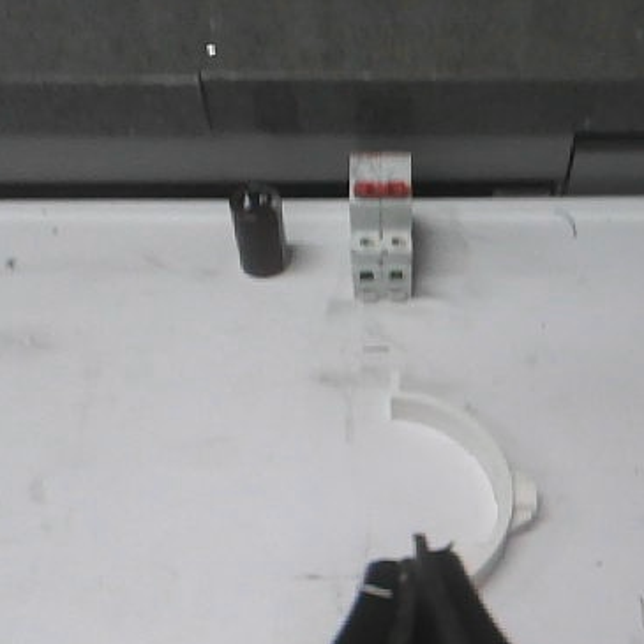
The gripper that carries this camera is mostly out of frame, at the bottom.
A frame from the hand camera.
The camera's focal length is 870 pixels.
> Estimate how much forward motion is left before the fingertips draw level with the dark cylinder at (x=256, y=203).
I'd say 40.8 cm.
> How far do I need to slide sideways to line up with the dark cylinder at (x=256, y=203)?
9.0 cm to the left to line up with the dark cylinder at (x=256, y=203).
